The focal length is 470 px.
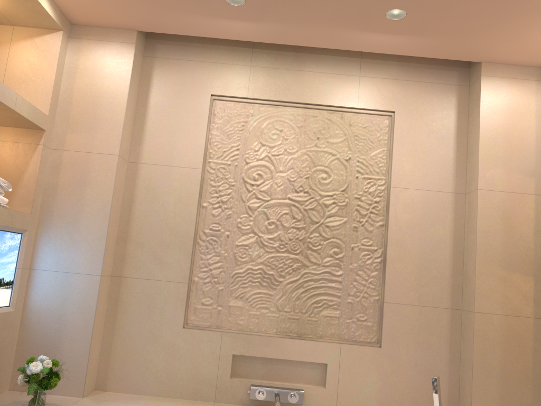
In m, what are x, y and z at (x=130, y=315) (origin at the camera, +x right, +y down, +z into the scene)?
(-0.76, 0.61, 2.53)

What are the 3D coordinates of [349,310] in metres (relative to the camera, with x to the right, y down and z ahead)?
(0.43, 0.59, 2.56)

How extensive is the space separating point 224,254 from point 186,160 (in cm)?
57

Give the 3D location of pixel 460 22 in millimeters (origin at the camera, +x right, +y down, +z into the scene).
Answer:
(911, -861, 2241)

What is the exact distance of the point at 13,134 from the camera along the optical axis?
8.01ft

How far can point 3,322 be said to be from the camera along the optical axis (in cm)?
223

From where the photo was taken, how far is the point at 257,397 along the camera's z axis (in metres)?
2.42

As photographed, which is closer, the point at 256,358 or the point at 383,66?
the point at 256,358

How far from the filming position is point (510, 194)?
2.48 metres

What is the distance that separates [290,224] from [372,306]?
635 mm

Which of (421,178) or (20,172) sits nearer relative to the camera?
(20,172)

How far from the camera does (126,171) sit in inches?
104

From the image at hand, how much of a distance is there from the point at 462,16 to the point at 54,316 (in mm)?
2469

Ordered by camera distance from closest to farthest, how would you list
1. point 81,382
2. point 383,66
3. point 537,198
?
point 81,382
point 537,198
point 383,66

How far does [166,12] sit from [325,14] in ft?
2.66

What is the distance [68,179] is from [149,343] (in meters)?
0.97

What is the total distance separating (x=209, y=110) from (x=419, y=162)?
1.24m

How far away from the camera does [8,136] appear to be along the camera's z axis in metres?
2.44

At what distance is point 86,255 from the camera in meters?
2.43

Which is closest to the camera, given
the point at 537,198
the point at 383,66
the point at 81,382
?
the point at 81,382

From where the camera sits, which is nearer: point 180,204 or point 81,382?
point 81,382

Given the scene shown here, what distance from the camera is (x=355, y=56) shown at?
276 cm

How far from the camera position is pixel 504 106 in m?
2.56
